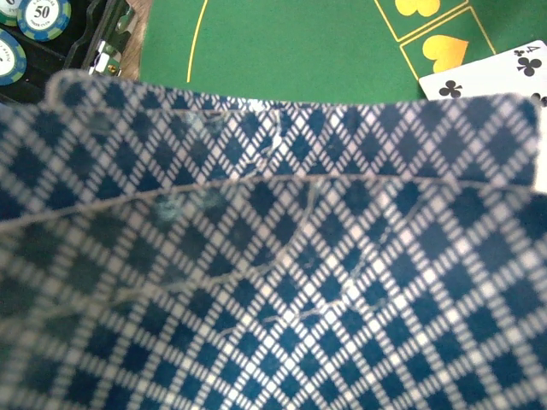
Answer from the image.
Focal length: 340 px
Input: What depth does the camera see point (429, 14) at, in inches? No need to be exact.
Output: Approximately 9 in.
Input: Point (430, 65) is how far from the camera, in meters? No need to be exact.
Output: Point (430, 65) sits about 0.23 m away.
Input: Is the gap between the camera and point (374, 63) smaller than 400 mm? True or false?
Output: true
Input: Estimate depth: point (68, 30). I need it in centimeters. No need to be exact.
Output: I'd say 23 cm.
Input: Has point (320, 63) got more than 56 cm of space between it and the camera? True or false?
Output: false
